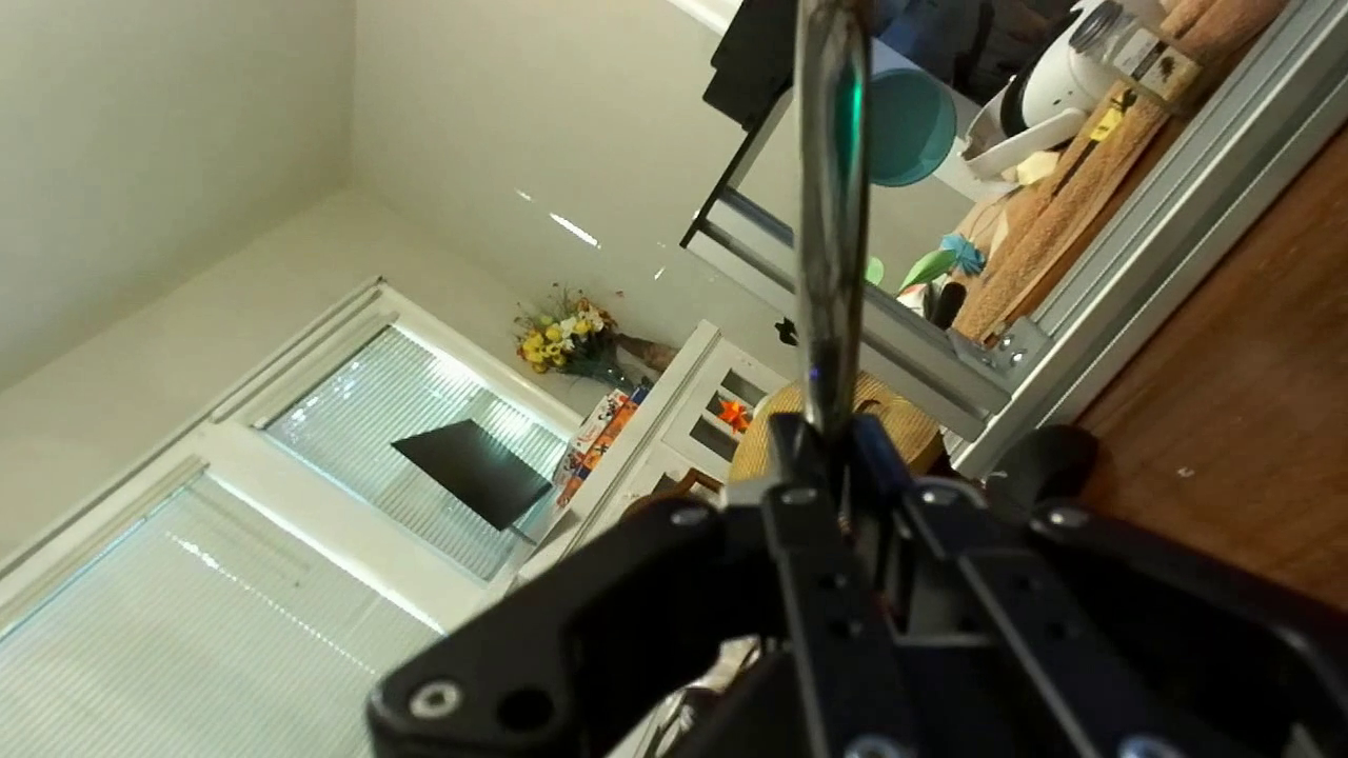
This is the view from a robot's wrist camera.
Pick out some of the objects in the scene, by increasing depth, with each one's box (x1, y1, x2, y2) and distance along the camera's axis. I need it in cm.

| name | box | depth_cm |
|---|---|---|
| teal bowl | [868, 68, 956, 186] | 48.8 |
| glass jar | [1069, 0, 1203, 113] | 60.3 |
| blue cloth | [939, 234, 986, 276] | 84.3 |
| window blind | [0, 476, 437, 758] | 189.8 |
| black flat panel | [392, 420, 550, 531] | 209.3 |
| white cabinet | [519, 321, 787, 581] | 221.0 |
| orange flower | [718, 401, 752, 433] | 231.1 |
| window blind | [266, 327, 567, 581] | 242.5 |
| yellow flower bouquet | [515, 288, 634, 392] | 259.1 |

